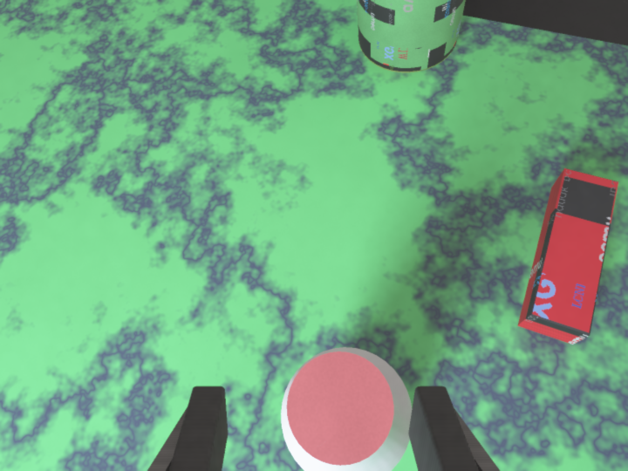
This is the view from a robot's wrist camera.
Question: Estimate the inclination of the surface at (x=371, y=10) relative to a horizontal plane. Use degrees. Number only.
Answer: 90

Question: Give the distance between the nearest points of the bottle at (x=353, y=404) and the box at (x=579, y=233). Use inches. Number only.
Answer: 2.8

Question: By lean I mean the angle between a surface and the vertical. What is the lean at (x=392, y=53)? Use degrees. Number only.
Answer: 0

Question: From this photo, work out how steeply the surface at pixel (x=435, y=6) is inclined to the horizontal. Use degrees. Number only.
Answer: 90

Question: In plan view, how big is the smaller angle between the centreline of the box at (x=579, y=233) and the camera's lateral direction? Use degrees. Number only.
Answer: 68

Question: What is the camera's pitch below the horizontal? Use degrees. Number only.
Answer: 65

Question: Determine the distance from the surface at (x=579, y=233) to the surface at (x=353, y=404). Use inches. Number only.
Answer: 6.4

